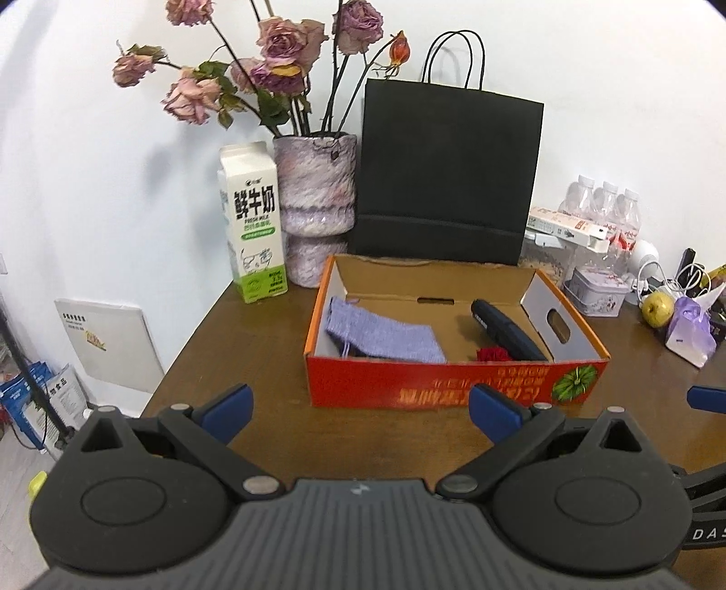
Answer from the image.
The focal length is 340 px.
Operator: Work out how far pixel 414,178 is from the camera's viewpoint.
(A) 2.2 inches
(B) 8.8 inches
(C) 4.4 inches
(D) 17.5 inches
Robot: D
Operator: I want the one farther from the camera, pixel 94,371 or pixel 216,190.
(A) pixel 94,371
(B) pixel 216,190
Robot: A
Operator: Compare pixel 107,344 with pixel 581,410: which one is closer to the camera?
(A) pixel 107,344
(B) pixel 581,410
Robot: B
